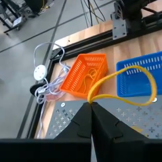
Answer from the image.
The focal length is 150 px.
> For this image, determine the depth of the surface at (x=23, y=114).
1.97 metres.
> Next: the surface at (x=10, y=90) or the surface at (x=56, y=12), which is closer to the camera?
The surface at (x=10, y=90).
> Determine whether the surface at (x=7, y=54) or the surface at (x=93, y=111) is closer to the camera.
The surface at (x=93, y=111).
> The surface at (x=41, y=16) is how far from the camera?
3.97 metres.
